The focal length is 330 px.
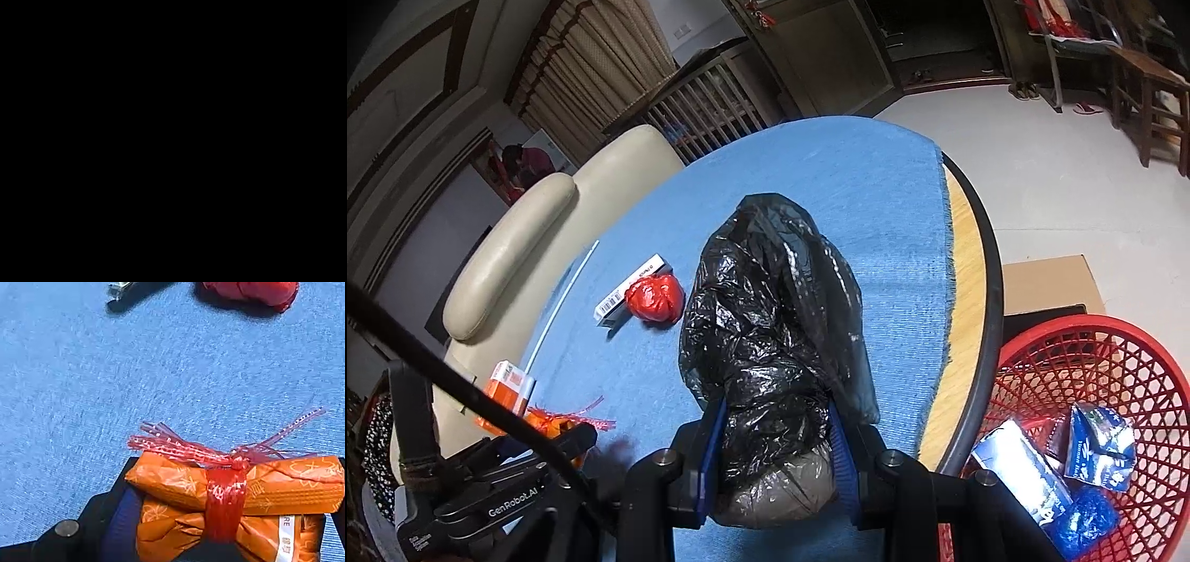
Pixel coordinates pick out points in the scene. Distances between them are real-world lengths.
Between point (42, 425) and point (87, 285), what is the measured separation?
5.65 inches

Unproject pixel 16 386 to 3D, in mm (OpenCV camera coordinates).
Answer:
(-128, -24, 248)

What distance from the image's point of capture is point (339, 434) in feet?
0.566

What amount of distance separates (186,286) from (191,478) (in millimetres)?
202

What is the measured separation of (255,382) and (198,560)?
11.2 cm

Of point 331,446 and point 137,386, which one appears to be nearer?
point 331,446

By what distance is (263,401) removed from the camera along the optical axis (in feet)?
0.637

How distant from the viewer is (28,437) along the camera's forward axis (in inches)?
8.75

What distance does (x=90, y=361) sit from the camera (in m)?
0.241

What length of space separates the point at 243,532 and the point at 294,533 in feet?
0.052

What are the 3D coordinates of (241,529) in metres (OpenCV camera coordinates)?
(0.020, 0.033, 0.095)

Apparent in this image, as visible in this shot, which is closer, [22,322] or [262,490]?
[262,490]

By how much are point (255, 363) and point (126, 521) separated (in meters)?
0.147

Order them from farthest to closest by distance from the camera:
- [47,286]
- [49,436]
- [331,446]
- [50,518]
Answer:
[47,286], [49,436], [50,518], [331,446]

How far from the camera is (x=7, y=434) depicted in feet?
0.749

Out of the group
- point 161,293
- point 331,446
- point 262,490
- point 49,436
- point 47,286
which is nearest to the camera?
point 262,490

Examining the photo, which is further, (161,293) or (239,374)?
(161,293)

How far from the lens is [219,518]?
0.095 metres

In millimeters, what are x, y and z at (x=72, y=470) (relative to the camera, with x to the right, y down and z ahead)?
(-64, 32, 203)

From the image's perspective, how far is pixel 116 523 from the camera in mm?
89

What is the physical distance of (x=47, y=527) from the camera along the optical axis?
0.621 feet

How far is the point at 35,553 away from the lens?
2.86 inches

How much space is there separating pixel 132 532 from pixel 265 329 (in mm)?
172
